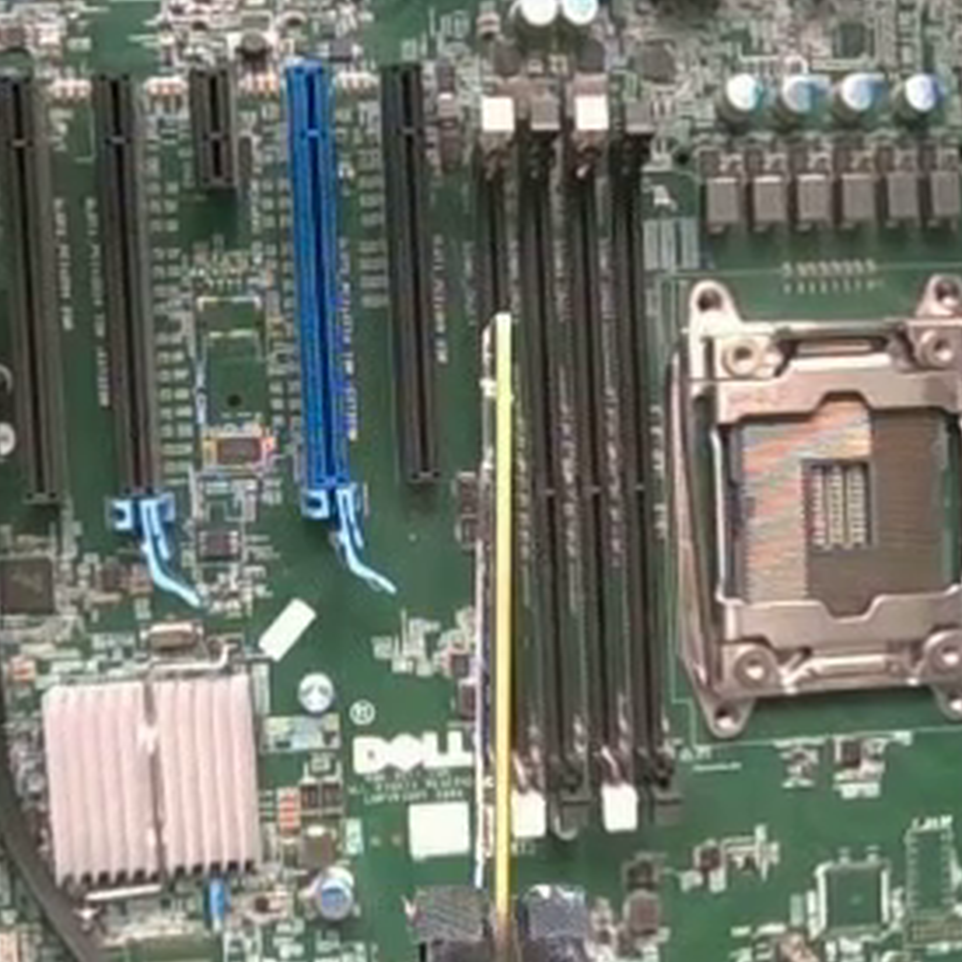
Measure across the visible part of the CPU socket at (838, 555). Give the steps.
True size: about 8.3 cm
Edge pixels: (828, 325), (844, 691)
Size in the image = sqrt((844 - 828)^2 + (691 - 325)^2) = 366 px
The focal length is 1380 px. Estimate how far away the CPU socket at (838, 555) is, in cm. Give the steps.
Depth = focal length * true size / size in the image = 1380 * 8.3 / 366 = 31.3 cm
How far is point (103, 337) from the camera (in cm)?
29.8
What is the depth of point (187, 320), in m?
0.30
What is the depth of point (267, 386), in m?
0.30
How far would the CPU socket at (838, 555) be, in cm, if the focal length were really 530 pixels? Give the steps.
Depth = focal length * true size / size in the image = 530 * 8.3 / 366 = 12.0 cm
